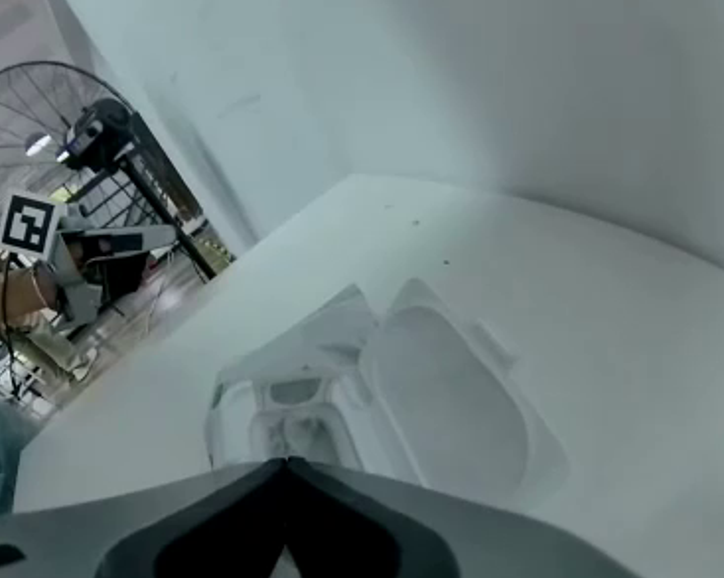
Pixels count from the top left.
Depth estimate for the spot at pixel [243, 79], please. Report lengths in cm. 42 cm, roughly.
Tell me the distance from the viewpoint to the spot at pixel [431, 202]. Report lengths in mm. It's roughly 295 mm from the lens.
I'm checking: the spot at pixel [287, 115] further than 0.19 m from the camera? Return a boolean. true
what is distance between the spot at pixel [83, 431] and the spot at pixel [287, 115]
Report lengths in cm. Close to 50 cm.
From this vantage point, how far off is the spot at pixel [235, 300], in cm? Looks like 27 cm.
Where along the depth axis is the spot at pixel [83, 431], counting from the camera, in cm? About 19 cm from the camera.
